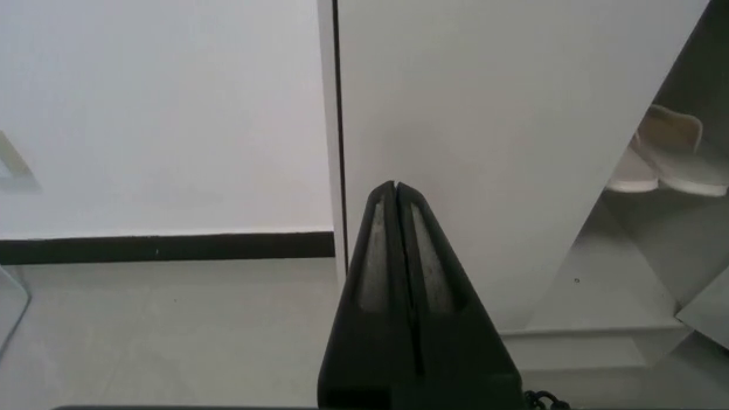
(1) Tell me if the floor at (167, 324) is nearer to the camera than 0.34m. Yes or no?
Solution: no
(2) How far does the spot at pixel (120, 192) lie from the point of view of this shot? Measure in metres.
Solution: 0.622m
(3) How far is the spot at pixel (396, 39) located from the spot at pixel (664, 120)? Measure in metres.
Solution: 0.393m
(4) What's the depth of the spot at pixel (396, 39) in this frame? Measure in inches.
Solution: 8.7in
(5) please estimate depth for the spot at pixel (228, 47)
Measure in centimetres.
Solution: 47.9cm
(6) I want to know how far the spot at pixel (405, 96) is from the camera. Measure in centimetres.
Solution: 24.4cm
